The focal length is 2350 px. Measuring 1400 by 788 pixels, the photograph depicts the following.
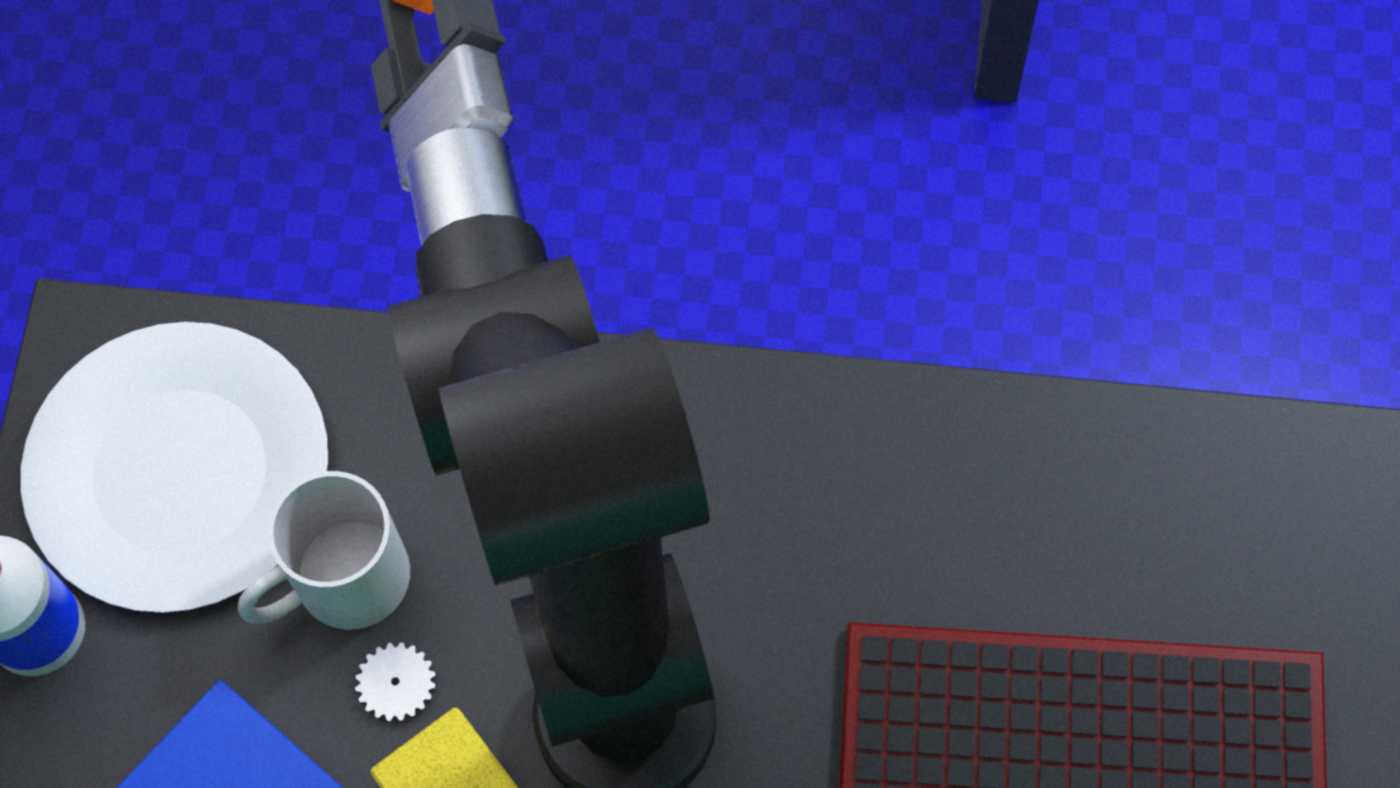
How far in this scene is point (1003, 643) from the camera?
1.49m

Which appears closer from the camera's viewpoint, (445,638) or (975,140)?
(445,638)

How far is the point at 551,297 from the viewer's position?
1133mm

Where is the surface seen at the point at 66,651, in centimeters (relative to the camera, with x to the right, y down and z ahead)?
(-40.5, 16.5, 150.1)

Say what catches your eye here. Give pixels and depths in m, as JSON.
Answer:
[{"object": "keyboard", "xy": [1076, 712], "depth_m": 1.470}, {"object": "mug", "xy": [331, 548], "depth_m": 1.533}]

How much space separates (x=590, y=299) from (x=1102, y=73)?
0.60 meters

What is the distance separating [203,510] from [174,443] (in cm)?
5.2

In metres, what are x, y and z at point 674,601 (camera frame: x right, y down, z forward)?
(-0.014, 0.114, 1.294)

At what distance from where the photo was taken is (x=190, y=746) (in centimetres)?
146.8

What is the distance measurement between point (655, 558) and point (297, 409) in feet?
1.70

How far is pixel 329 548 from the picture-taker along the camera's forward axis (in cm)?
153.3

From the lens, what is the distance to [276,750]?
1.47 m

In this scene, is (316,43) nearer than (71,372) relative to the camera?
No

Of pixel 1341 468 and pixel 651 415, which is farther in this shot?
pixel 1341 468

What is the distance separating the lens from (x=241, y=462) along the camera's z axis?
61.25 inches

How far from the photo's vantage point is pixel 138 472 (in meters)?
1.55

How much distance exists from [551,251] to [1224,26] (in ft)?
2.49

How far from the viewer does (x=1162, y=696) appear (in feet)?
4.84
